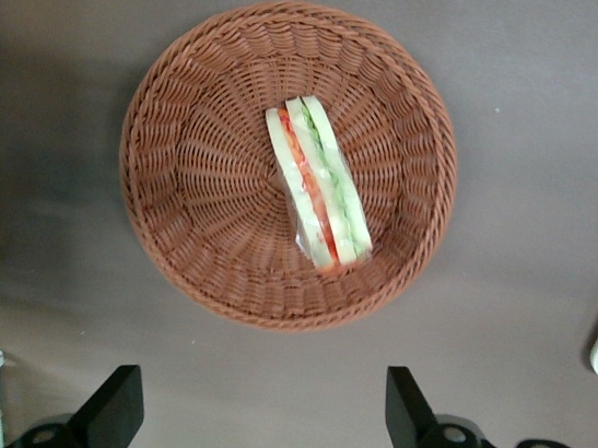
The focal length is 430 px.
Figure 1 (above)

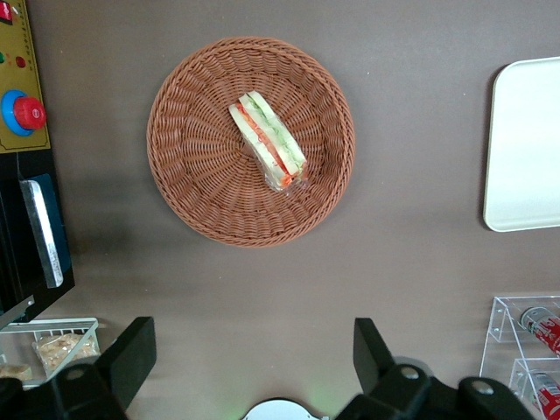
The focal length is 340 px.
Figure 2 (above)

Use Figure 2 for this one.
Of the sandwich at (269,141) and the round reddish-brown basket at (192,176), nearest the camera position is the sandwich.
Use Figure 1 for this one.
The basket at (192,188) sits 16.6 in from the camera.
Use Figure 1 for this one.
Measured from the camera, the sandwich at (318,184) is 13.0 in away.
